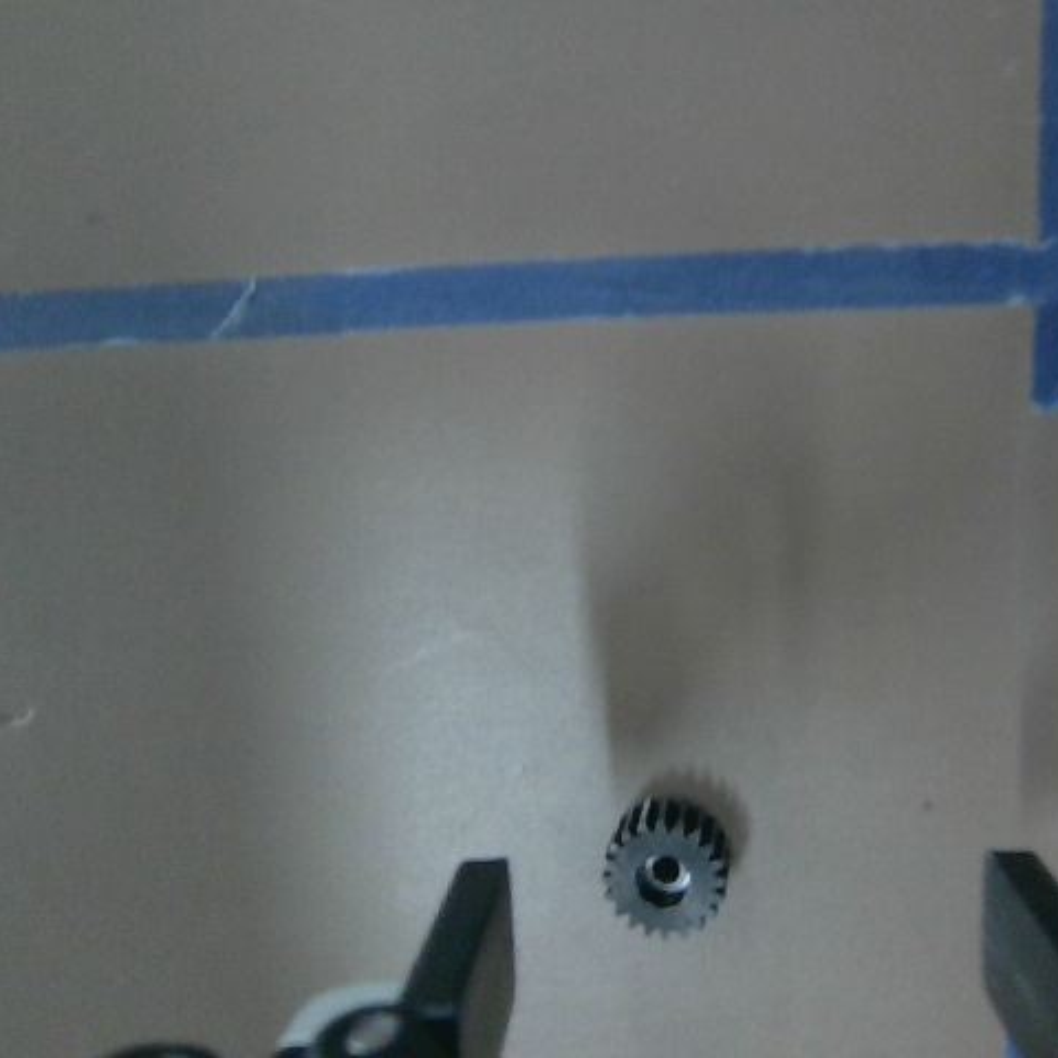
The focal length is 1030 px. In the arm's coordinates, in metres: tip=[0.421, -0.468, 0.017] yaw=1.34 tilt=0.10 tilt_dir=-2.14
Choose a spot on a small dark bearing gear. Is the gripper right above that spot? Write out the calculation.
Small dark bearing gear: at (666, 858)
Where the gripper would land: (747, 842)
Gap right in the picture ≈ -0.014 m
Gap up in the picture ≈ -0.001 m
Picture right, in the arm's axes = (cos(yaw), sin(yaw)) = (cos(1.34), sin(1.34)) = (0.229, 0.973)
Picture up, in the arm's axes = (-sin(yaw), cos(yaw)) = (-0.973, 0.229)
Move = gap right × picture right + gap up × picture up = -0.014 × (0.229, 0.973) + (-0.001) × (-0.973, 0.229) = (-0.002, -0.014) m
New position = tip + move = (0.421, -0.468) + (-0.002, -0.014) = (0.419, -0.482) m
Distance to move = √((-0.002)² + (-0.014)²) = 0.014 m
Lined up (within 0.02 m)? 0.014 < 0.02, so yes
